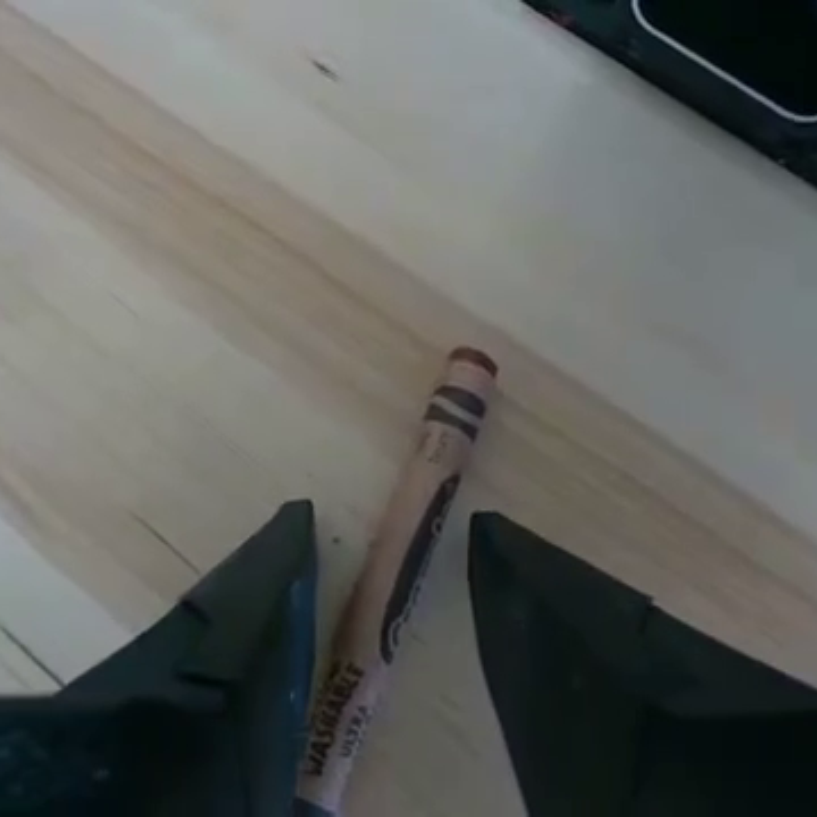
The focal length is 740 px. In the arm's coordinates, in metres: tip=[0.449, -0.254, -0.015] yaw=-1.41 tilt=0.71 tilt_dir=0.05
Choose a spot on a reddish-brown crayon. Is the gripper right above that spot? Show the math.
Reddish-brown crayon: pixel (420, 520)
Where the gripper would land: (396, 543)
Offset right in the picture ≈ 0.000 m
Offset up in the picture ≈ 0.000 m
Picture right, in the arm's axes = (cos(yaw), sin(yaw)) = (cos(-1.41), sin(-1.41)) = (0.160, -0.987)
Picture up, in the arm's axes = (-sin(yaw), cos(yaw)) = (0.987, 0.160)
Move = offset right × picture right + offset up × picture up = 0.000 × (0.160, -0.987) + 0.000 × (0.987, 0.160) = (0.000, 0.000) m
New position = tip + move = (0.449, -0.254) + (0.000, 0.000) = (0.449, -0.254) m
Length of the move = √(0.000² + 0.000²) = 0.000 m
Lined up (within 0.02 m)? 0.000 < 0.02, so yes
